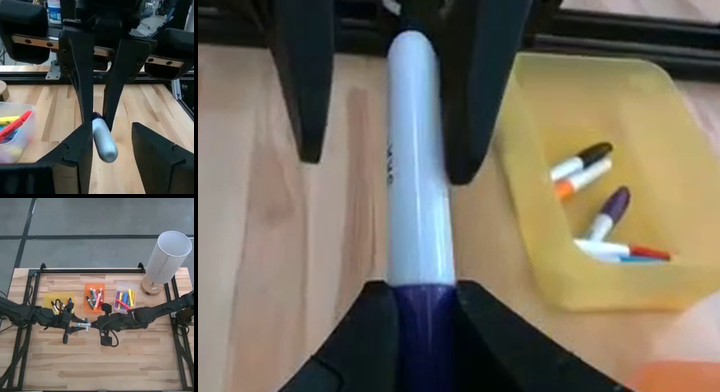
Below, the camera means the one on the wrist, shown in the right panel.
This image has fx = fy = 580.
[request] What is the distance between the camera and the white-barrelled marker at 414,166? Answer in a sentence.
[reply] That's 0.107 meters.
[request] How far does the camera sit from the spot at 236,369? Tell me briefly.
[reply] Roughly 0.298 meters.
[request] Which is the far one, the spot at 205,147 or the spot at 558,67? Answer in a sentence.
[reply] The spot at 558,67 is further.
[request] Work out how far the spot at 250,234 is from the camera's viewpoint. Answer in a sentence.
[reply] The camera is 0.356 meters from the spot at 250,234.
